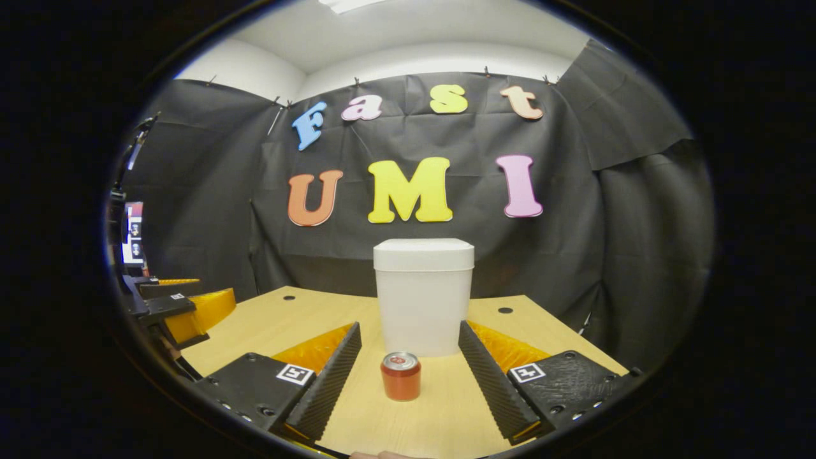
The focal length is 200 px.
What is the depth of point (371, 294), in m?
0.819
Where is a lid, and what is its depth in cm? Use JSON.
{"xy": [400, 254], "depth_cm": 36.3}
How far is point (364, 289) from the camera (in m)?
0.823
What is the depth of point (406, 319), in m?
0.376
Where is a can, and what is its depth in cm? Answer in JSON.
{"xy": [400, 367], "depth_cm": 24.1}
